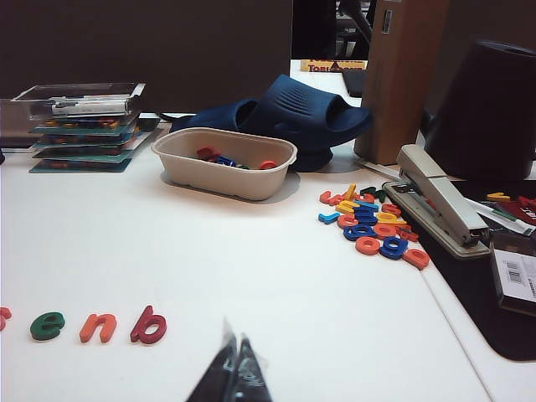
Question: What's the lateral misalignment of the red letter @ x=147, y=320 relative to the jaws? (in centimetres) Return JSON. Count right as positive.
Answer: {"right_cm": -9.1}

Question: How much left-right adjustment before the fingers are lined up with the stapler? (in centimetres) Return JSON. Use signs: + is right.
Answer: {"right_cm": 17.2}

